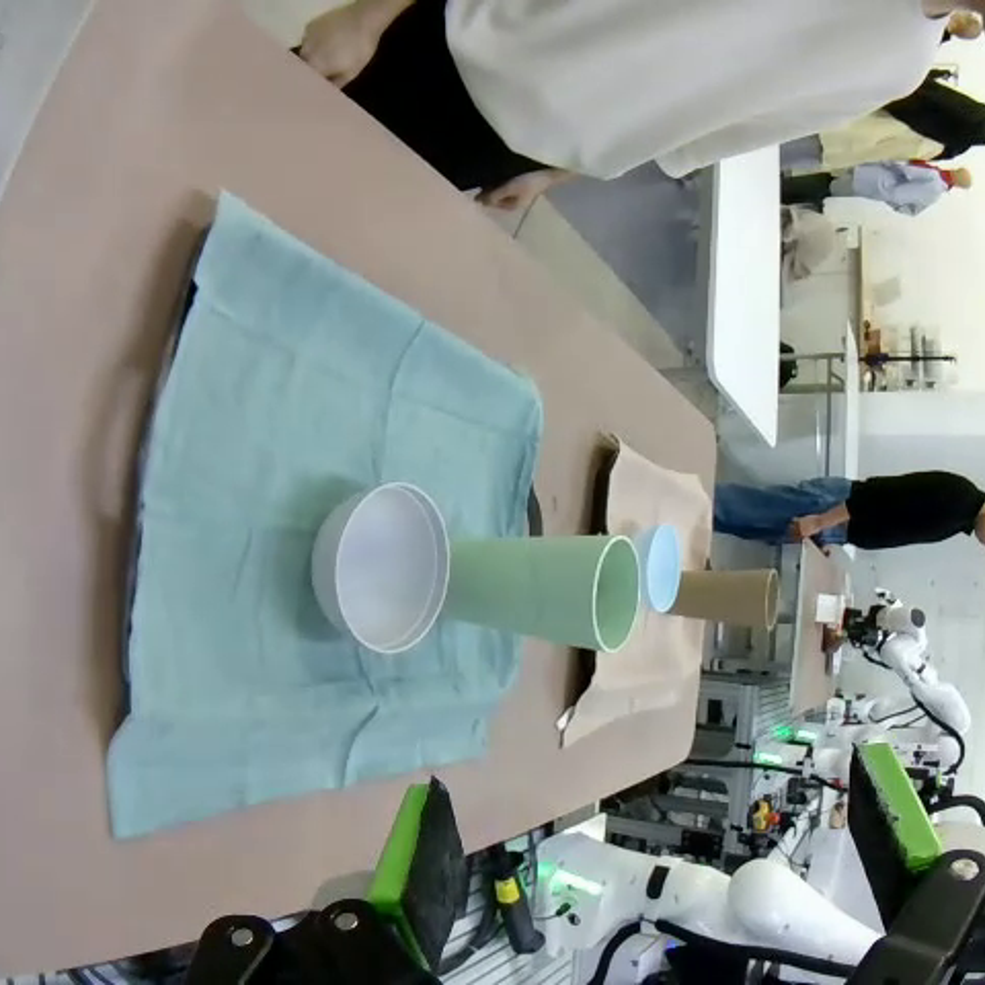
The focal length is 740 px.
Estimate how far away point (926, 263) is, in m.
4.428
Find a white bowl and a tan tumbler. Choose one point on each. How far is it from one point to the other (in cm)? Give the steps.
White bowl: pixel (382, 542), depth ≈ 55.4 cm
Tan tumbler: pixel (721, 596), depth ≈ 104.3 cm
Offset across the image ≈ 35.2 cm
Depth offset = 104.3 - 55.4 = 48.9 cm
Straight-line distance = √(offset across the image² + depth offset²) = √(35.2² + 48.9²) = 60.3 cm
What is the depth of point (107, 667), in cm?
36.1
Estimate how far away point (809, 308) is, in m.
4.768
